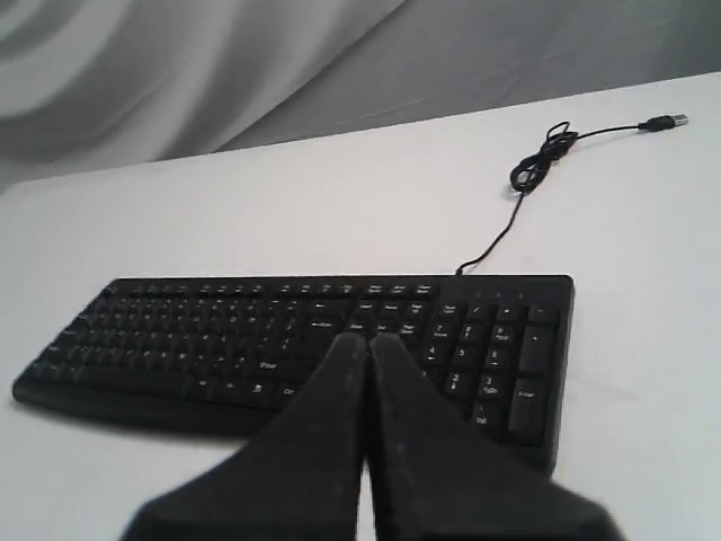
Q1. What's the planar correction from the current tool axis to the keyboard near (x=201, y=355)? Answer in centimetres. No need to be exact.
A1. left by 12 cm, down by 14 cm

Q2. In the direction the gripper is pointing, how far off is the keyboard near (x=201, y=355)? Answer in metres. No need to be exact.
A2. approx. 0.26 m

